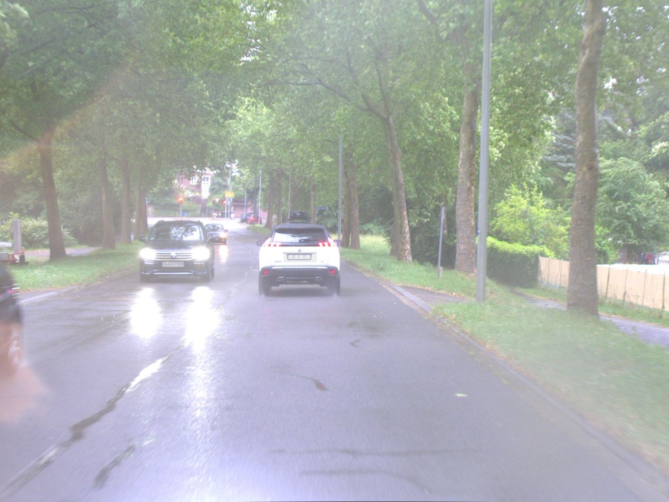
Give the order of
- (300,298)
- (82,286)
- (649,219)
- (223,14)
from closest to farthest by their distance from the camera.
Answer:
(300,298), (82,286), (223,14), (649,219)

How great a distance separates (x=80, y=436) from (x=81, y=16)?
116 ft

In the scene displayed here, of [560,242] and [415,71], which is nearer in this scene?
[415,71]

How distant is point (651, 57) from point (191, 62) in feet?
57.6

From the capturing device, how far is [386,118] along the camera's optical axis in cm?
5734

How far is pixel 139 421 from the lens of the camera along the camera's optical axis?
11029 millimetres

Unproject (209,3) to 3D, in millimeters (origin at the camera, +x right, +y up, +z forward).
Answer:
(-3771, 7445, 43350)

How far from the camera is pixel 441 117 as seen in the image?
4888 cm

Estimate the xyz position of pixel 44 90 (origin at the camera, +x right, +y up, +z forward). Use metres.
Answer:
(-9.81, 5.37, 48.61)

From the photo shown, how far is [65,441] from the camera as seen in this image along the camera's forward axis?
33.1 feet

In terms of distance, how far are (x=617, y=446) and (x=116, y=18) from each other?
34803mm

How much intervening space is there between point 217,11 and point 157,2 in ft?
14.0

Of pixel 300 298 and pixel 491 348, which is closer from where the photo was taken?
pixel 491 348

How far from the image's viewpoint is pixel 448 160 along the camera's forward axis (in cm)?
6374

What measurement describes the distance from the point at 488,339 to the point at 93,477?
34.3 ft

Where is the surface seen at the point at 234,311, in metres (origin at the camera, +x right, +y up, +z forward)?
(-1.74, -1.05, 24.92)

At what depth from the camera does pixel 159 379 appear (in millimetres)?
14127

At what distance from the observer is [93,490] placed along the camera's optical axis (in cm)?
826

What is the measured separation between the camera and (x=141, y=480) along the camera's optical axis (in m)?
8.53

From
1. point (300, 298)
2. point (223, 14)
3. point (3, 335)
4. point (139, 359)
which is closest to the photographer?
point (3, 335)

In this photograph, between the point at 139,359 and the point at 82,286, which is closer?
the point at 139,359

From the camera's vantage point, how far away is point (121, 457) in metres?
9.42

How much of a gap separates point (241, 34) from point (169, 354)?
3390 centimetres
